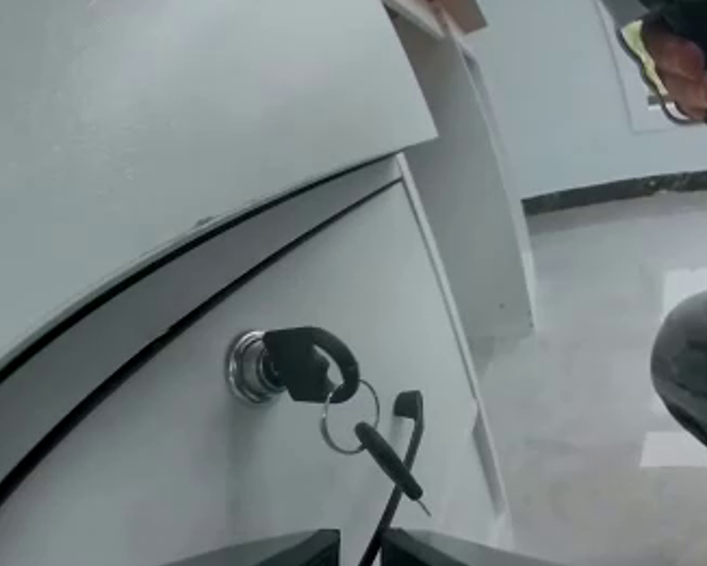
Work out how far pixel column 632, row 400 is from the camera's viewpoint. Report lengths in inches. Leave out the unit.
17.6
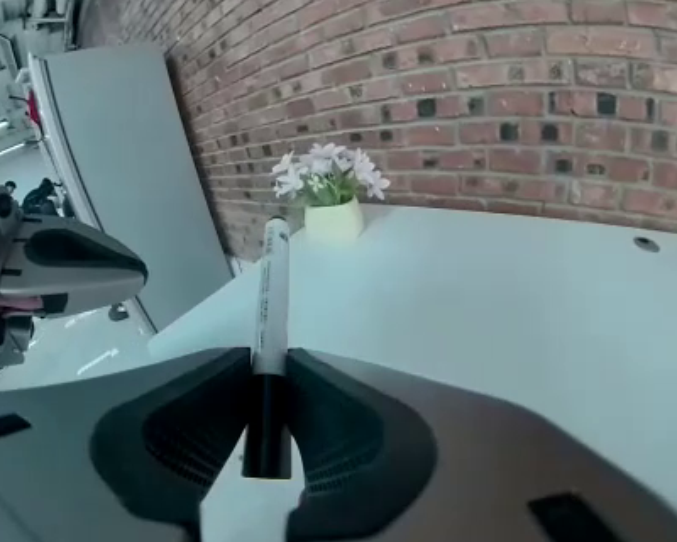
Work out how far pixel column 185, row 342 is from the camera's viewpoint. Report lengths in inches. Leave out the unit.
13.7
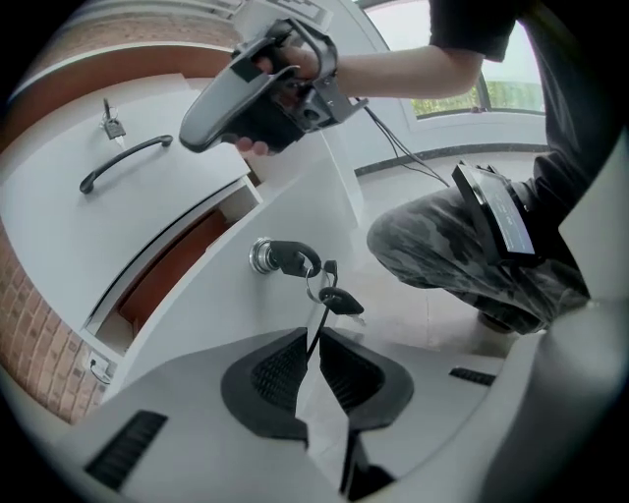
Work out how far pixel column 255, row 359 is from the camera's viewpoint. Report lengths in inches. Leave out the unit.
2.4
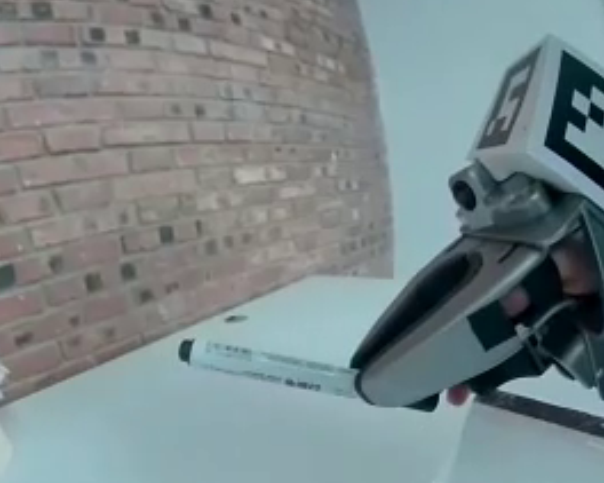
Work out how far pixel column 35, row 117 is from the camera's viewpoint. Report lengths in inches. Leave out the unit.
21.7
